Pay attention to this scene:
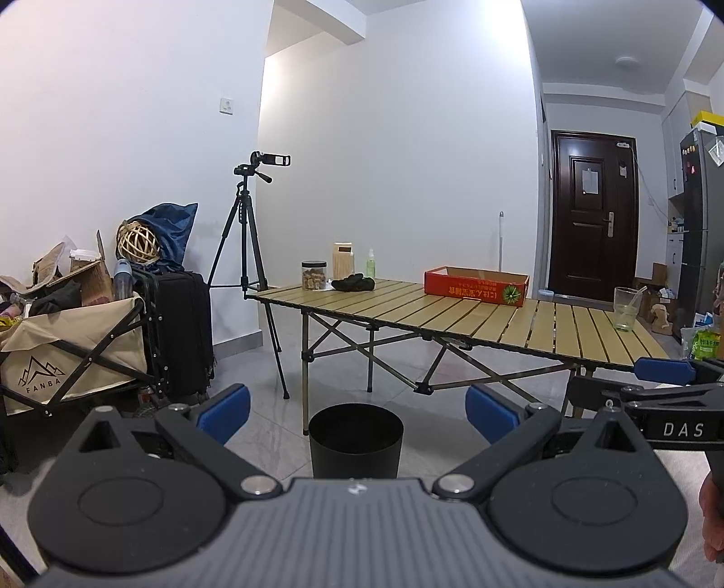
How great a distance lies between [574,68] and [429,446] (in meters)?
4.096

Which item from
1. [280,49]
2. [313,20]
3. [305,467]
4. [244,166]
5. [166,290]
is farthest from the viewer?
[280,49]

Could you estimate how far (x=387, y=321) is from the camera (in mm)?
772

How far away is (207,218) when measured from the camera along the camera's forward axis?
1.560 metres

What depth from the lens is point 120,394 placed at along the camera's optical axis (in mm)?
913

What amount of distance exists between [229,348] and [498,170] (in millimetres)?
2010

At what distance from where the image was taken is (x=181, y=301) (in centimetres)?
113.0

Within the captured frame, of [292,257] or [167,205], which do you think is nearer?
[167,205]

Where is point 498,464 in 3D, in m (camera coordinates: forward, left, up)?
(0.065, -0.032, -0.036)

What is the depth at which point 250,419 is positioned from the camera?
118.7 centimetres

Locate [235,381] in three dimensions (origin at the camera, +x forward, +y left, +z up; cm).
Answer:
(149.8, 57.7, -37.0)

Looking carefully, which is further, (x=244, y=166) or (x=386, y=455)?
(x=244, y=166)

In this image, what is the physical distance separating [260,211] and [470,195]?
2.190 meters

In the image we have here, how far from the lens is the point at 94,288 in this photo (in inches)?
32.42

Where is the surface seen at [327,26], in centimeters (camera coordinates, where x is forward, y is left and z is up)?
(209.5, 25.0, 229.9)

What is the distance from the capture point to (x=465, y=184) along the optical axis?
6.931ft

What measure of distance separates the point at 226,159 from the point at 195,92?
424 millimetres

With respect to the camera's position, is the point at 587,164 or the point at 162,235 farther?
the point at 587,164

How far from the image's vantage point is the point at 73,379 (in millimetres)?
681

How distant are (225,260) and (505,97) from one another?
81.09 inches

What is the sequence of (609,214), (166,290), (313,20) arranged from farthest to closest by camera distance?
(609,214)
(313,20)
(166,290)

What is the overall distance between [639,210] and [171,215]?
457.6cm

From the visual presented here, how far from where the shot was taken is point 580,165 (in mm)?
3252
